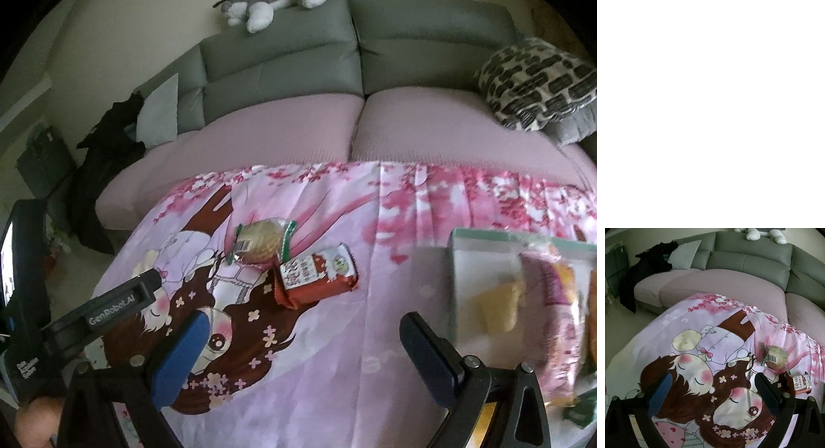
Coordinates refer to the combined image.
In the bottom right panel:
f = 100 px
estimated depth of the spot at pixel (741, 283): 52.8 cm
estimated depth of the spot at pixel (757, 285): 53.9 cm
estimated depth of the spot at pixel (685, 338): 22.7 cm
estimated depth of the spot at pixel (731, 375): 18.3 cm
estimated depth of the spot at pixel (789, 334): 25.8 cm
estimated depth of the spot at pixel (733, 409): 14.3 cm
